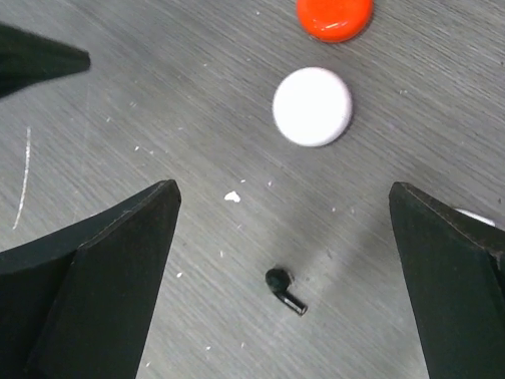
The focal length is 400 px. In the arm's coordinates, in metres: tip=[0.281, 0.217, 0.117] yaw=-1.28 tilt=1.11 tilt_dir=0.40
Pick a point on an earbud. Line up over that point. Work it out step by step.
Earbud: at (279, 279)
Going straight down, the gripper lands at: (320, 207)
Offset right in the picture ≈ -0.026 m
Offset up in the picture ≈ -0.044 m
Picture right, in the arm's axes = (cos(yaw), sin(yaw)) = (cos(-1.28), sin(-1.28)) = (0.287, -0.958)
Picture up, in the arm's axes = (-sin(yaw), cos(yaw)) = (0.958, 0.287)
Move = offset right * picture right + offset up * picture up = -0.026 * (0.287, -0.958) + (-0.044) * (0.958, 0.287) = (-0.050, 0.012) m
New position = tip + move = (0.281, 0.217) + (-0.050, 0.012) = (0.231, 0.229) m
Distance to move = sqrt((-0.050)^2 + 0.012^2) = 0.051 m
Lined up before the move (within 0.02 m)? 0.051 >= 0.02, so no
